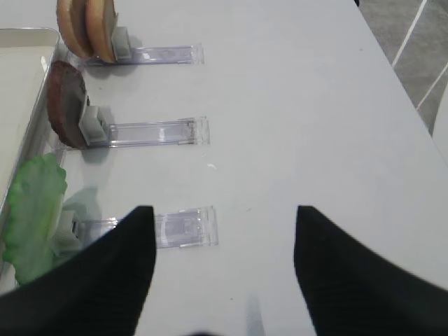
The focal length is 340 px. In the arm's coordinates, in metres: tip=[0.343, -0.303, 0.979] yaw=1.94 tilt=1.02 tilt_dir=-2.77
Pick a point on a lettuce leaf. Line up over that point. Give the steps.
Lettuce leaf: at (31, 210)
Going straight down, the gripper lands at: (222, 335)
Error right in the picture ≈ -0.144 m
Error up in the picture ≈ 0.070 m
Picture right, in the arm's axes = (cos(yaw), sin(yaw)) = (cos(1.94), sin(1.94)) = (-0.361, 0.933)
Picture up, in the arm's axes = (-sin(yaw), cos(yaw)) = (-0.933, -0.361)
Move = error right · picture right + error up · picture up = -0.144 · (-0.361, 0.933) + 0.070 · (-0.933, -0.361) = (-0.013, -0.160) m
Goal = tip + move = (0.343, -0.303) + (-0.013, -0.160) = (0.330, -0.463) m
Length of the move = √((-0.013)² + (-0.160)²) = 0.161 m
Lined up before the move (within 0.02 m)? 0.161 ≥ 0.02, so no
